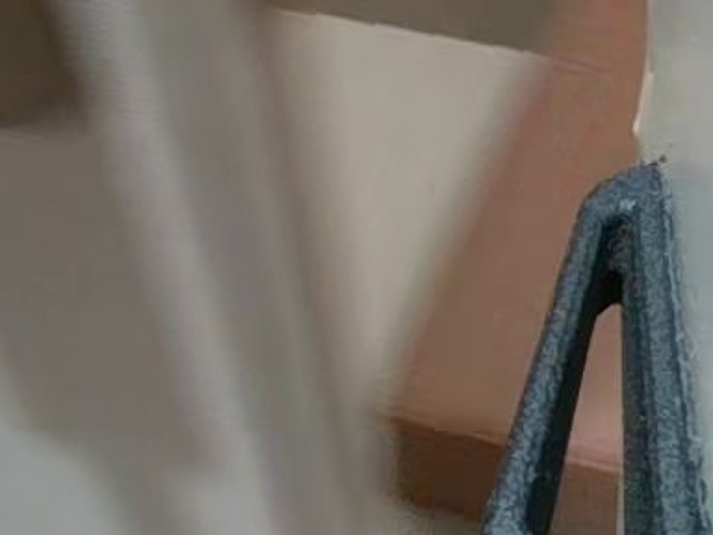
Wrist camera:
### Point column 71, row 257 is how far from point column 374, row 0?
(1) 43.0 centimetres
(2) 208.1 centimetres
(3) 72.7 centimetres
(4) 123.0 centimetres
3

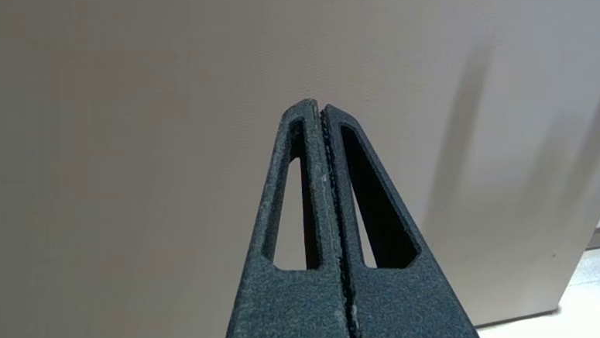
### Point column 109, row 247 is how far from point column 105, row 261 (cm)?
2.7 centimetres

